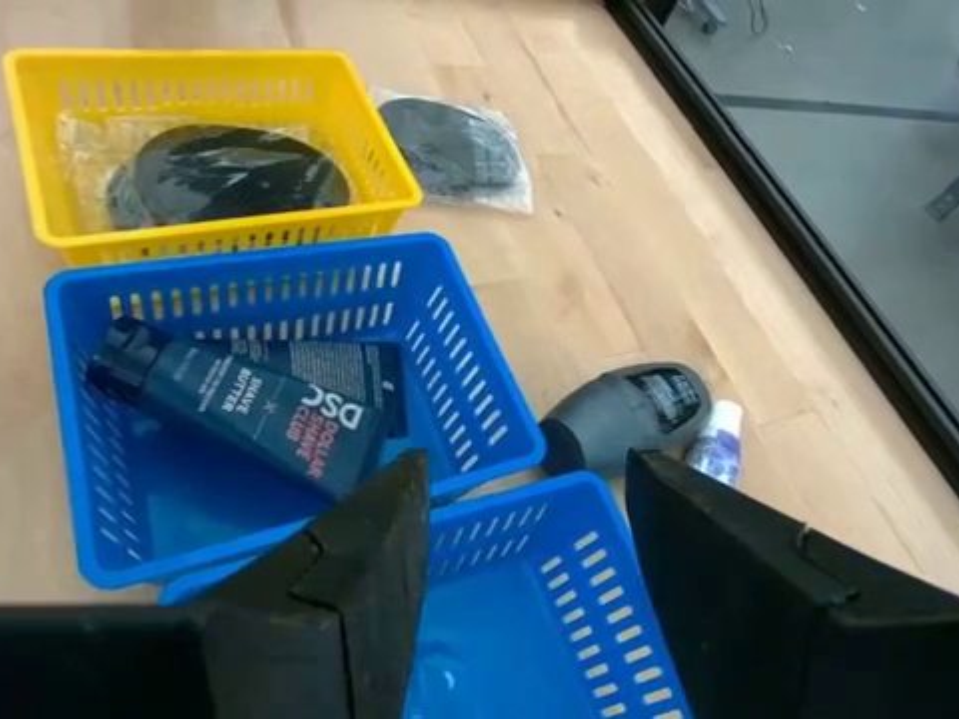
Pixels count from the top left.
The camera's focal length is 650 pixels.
If the arm jogs its gripper a bit to the right in the camera image, does that move it toward or away from the dark tube located at (244,408)?
away from
Reading the camera's view from left to right, is the gripper reached before the dark tube located at (244,408)?
no
